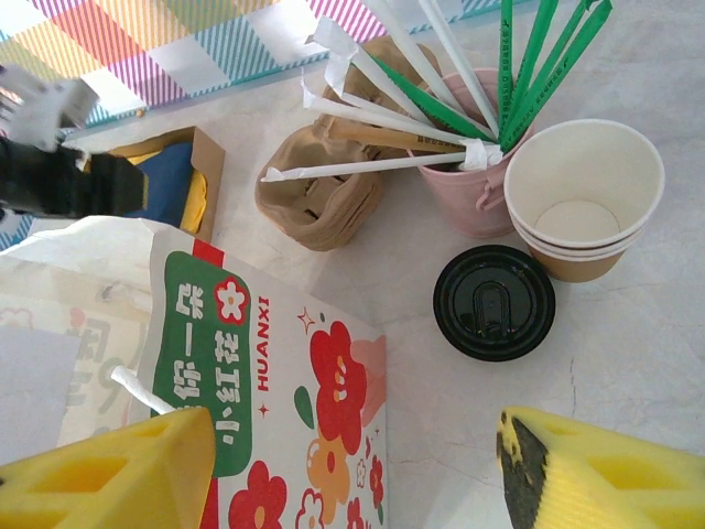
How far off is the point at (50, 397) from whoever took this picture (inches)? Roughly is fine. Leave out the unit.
9

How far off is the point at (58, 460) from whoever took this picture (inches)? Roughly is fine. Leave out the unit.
3

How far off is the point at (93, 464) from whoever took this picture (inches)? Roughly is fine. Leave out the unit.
3

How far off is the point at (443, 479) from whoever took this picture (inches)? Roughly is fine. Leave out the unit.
14

